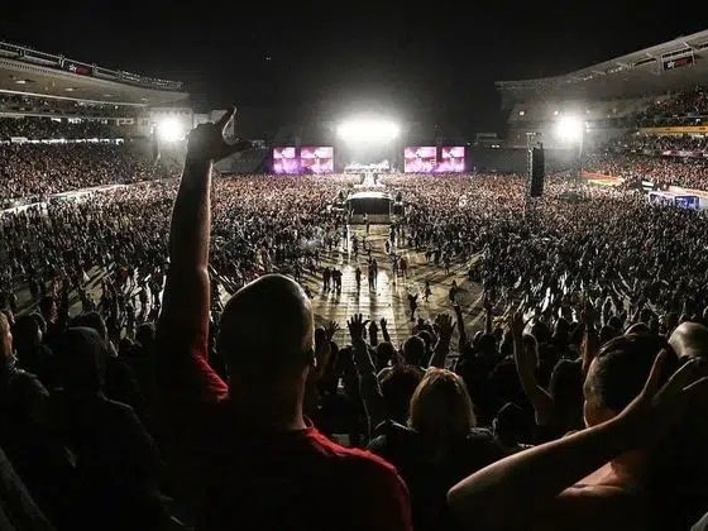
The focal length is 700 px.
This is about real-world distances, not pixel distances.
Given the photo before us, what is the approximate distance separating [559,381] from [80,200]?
48.5m

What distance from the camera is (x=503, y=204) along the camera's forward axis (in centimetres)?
4222

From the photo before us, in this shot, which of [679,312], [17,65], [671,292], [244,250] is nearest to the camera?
[679,312]

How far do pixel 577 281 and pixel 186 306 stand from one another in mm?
19335

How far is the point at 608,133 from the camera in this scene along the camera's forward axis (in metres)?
75.5

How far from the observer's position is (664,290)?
52.8 ft

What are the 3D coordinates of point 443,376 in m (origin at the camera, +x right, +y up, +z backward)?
(0.41, -0.51, -3.21)

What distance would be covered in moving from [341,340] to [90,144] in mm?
55025

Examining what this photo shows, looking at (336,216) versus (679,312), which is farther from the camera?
(336,216)

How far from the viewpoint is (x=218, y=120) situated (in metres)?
2.45

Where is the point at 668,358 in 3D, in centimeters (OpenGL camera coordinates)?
(100, -30, -217)

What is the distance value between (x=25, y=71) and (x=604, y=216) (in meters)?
43.0

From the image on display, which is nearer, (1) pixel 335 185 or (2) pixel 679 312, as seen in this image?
(2) pixel 679 312

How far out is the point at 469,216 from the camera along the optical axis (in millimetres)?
35741

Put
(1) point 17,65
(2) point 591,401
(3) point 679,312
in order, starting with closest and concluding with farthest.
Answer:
(2) point 591,401
(3) point 679,312
(1) point 17,65

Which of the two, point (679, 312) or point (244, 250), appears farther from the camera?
point (244, 250)

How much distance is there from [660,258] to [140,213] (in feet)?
88.5

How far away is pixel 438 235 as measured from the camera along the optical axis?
101 feet

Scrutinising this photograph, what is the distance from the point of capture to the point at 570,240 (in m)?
26.0

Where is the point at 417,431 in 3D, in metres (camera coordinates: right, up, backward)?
(0.29, -0.76, -3.20)

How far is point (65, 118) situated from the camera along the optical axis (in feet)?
218

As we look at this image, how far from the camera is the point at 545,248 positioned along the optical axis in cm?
2533

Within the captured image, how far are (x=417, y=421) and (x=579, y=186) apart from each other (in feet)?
189
